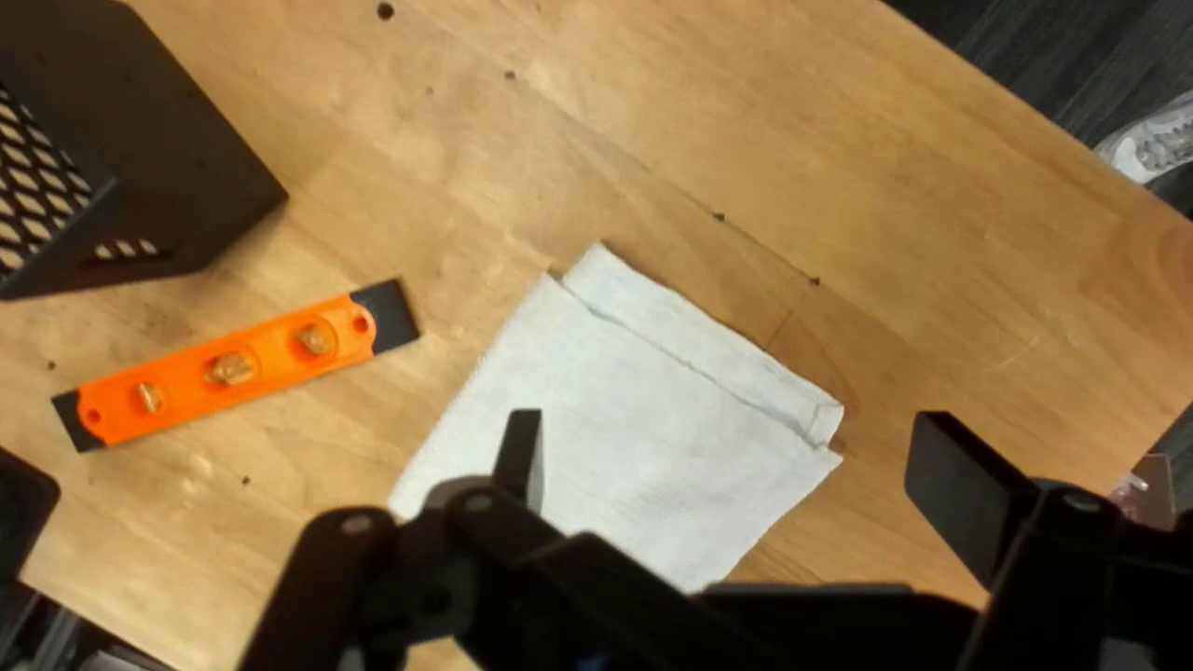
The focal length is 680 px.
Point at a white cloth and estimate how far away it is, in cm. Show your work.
Position in the image: (690, 430)
Edges: (479, 365), (751, 546)
Size in pixels = √((751 - 479)² + (546 - 365)²) = 327 px
Real size ≈ 20.3 cm
Depth = focal length · real size / size in pixels = 680 · 20.3 / 327 = 42.2 cm
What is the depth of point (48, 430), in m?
0.436
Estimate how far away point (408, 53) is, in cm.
38.7
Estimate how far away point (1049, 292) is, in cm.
39.8
